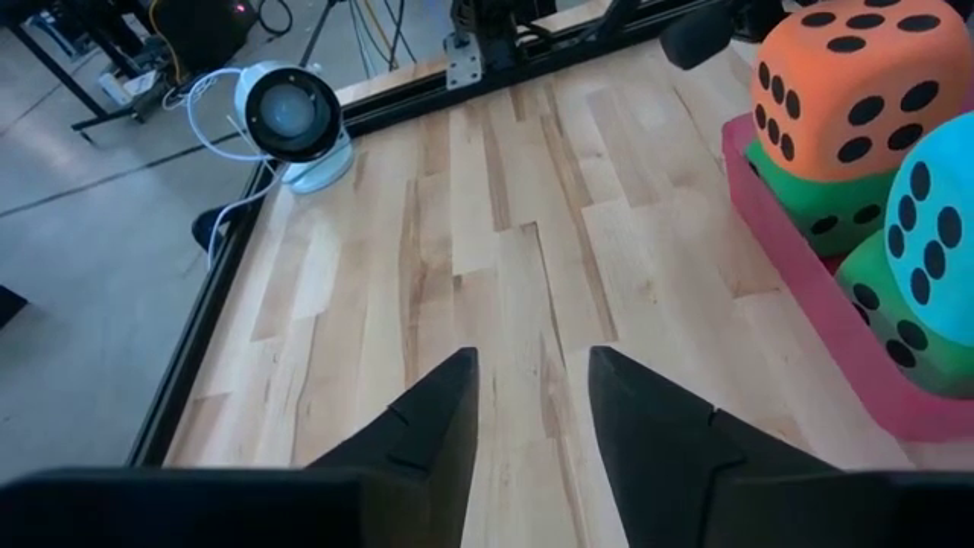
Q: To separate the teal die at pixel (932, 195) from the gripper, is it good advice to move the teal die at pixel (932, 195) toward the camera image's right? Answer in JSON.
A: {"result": "yes"}
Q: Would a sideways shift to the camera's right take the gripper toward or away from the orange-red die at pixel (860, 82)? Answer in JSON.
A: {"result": "toward"}
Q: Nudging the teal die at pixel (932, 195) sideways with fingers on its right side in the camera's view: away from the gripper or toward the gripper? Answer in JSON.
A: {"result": "toward the gripper"}
